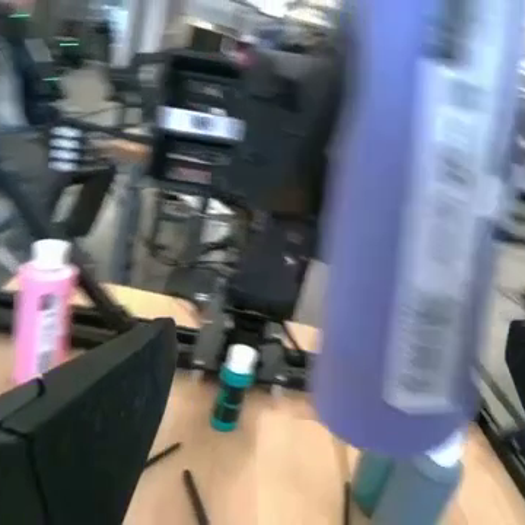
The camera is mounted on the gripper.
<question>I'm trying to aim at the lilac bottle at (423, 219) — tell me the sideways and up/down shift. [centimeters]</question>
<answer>right by 1.7 / up by 2.6</answer>
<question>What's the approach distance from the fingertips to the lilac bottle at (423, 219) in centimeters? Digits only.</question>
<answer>0.9</answer>
